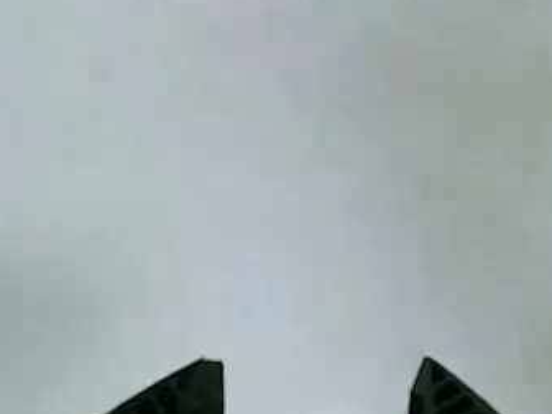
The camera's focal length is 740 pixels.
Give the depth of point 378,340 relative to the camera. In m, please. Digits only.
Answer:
0.226
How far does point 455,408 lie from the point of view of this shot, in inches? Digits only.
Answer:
4.4
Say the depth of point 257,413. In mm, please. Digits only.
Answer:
228
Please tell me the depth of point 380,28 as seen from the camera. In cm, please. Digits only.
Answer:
22.6
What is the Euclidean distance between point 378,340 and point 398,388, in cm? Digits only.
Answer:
1.6
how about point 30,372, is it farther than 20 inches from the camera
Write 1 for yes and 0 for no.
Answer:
0
